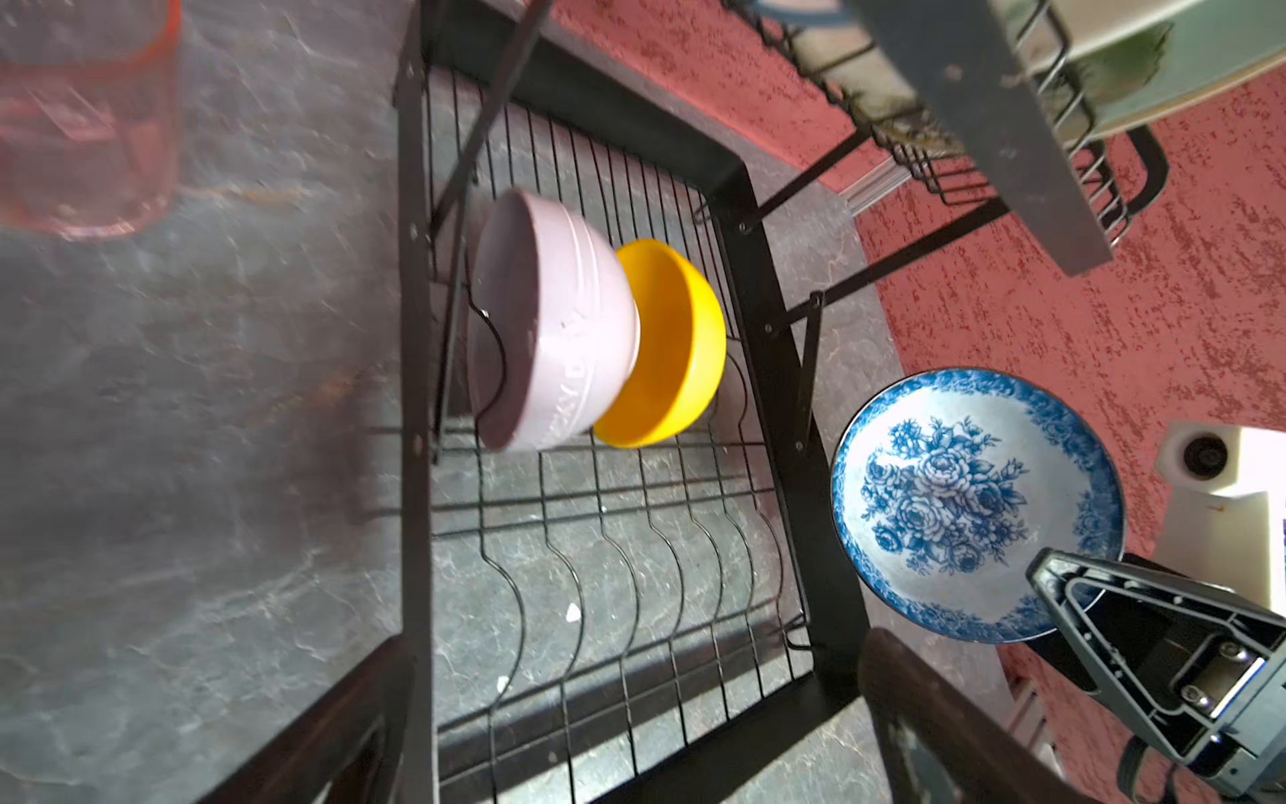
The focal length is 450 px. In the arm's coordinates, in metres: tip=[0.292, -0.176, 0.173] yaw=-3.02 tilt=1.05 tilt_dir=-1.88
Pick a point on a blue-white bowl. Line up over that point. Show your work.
Blue-white bowl: at (975, 473)
Spot straight below the gripper: (425, 644)
Gap right in the picture ≈ 0.224 m
Gap up in the picture ≈ 0.075 m
Picture right, in the arm's axes = (cos(yaw), sin(yaw)) = (cos(-3.02), sin(-3.02)) = (-0.993, -0.121)
Picture up, in the arm's axes = (-sin(yaw), cos(yaw)) = (0.121, -0.993)
Move = gap right * picture right + gap up * picture up = 0.224 * (-0.993, -0.121) + 0.075 * (0.121, -0.993) = (-0.213, -0.102) m
Target = tip + move = (0.292, -0.176) + (-0.213, -0.102) = (0.079, -0.278) m
Length of the move = sqrt((-0.213)^2 + (-0.102)^2) = 0.236 m
Lined up before moving (within 0.02 m)? 0.236 >= 0.02, so no
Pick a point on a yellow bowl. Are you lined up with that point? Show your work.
Yellow bowl: at (672, 386)
Spot straight below the gripper: (425, 644)
Gap right in the picture ≈ 0.073 m
Gap up in the picture ≈ 0.109 m
Picture right, in the arm's axes = (cos(yaw), sin(yaw)) = (cos(-3.02), sin(-3.02)) = (-0.993, -0.121)
Picture up, in the arm's axes = (-sin(yaw), cos(yaw)) = (0.121, -0.993)
Move = gap right * picture right + gap up * picture up = 0.073 * (-0.993, -0.121) + 0.109 * (0.121, -0.993) = (-0.059, -0.117) m
Target = tip + move = (0.292, -0.176) + (-0.059, -0.117) = (0.233, -0.293) m
Length of the move = sqrt((-0.059)^2 + (-0.117)^2) = 0.131 m
Lined up (within 0.02 m)? 0.131 >= 0.02, so no
